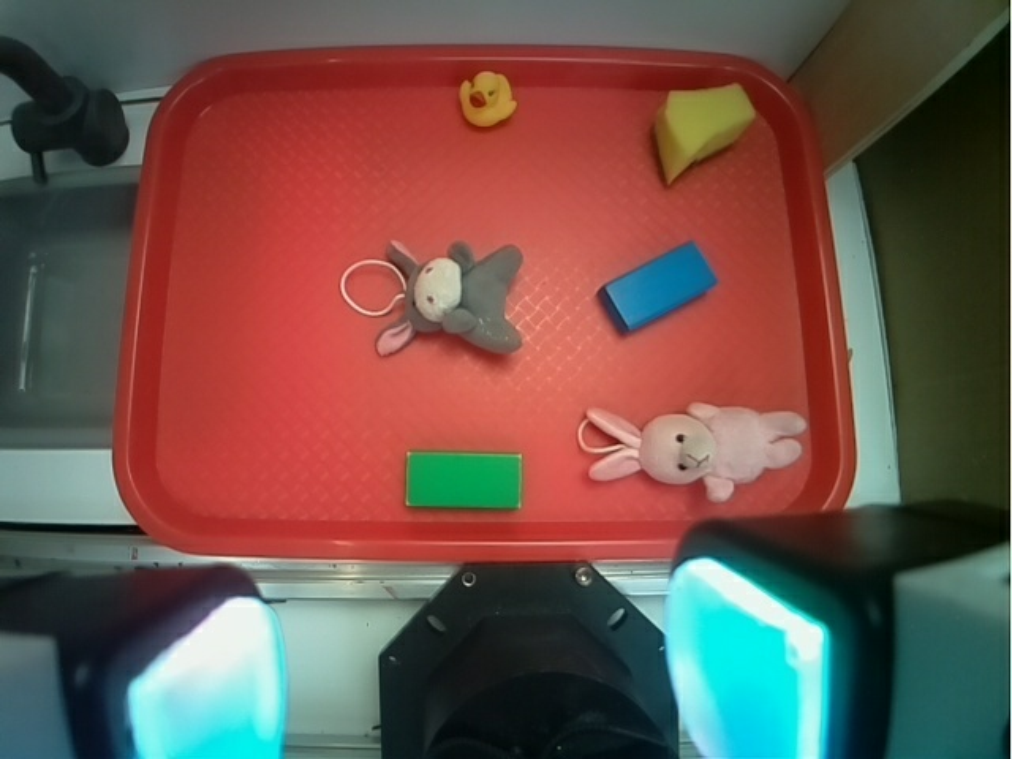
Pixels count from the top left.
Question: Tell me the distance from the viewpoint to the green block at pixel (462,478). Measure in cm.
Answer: Its depth is about 27.7 cm.

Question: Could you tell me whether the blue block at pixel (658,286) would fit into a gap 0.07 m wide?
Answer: Yes.

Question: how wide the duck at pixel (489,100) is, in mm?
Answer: Looks like 33 mm.

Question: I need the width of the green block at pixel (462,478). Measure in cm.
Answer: Just about 3.0 cm.

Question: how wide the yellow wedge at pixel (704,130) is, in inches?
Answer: 1.7 in wide.

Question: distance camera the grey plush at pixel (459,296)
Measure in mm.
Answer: The depth is 271 mm.

